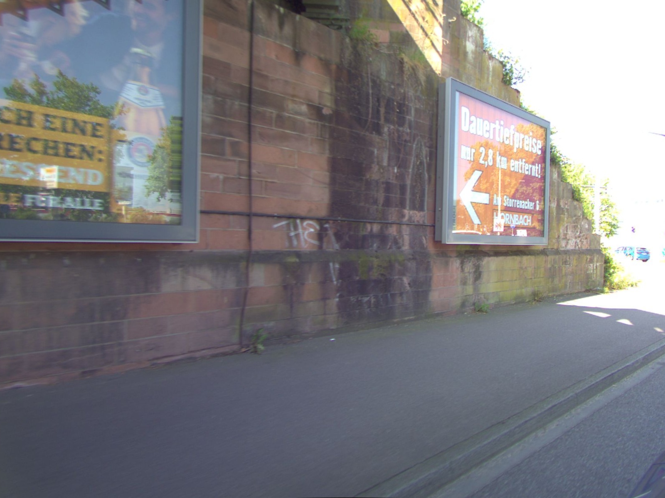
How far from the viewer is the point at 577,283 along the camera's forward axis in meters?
10.8

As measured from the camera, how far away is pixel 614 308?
8446 millimetres

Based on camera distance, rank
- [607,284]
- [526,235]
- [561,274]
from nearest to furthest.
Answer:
[561,274], [607,284], [526,235]

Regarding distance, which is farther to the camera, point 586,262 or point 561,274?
point 586,262

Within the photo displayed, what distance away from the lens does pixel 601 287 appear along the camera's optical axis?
11.8 meters

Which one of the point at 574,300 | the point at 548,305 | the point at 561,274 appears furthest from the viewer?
the point at 561,274

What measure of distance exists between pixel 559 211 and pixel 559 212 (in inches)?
1.3

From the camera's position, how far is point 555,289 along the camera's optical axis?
32.9 ft

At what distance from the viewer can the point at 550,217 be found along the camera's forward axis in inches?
370

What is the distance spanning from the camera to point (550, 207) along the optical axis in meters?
9.41

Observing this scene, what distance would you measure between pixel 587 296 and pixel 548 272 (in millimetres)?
1421

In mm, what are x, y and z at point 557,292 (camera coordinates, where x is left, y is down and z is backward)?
(-6259, 1089, -10133)

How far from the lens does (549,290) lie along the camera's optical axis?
365 inches

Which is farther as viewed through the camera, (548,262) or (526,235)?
(526,235)

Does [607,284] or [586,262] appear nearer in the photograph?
[586,262]

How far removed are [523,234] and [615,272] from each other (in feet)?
147

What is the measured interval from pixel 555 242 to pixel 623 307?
76.6 inches

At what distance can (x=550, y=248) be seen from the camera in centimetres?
1008

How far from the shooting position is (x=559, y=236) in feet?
31.8

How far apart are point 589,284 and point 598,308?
127 inches

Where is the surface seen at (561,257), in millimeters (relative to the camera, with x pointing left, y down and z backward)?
(-6410, 200, -10177)

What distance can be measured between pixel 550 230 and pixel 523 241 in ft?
159

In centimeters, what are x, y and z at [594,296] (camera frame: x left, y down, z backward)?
(-725, 118, -1010)
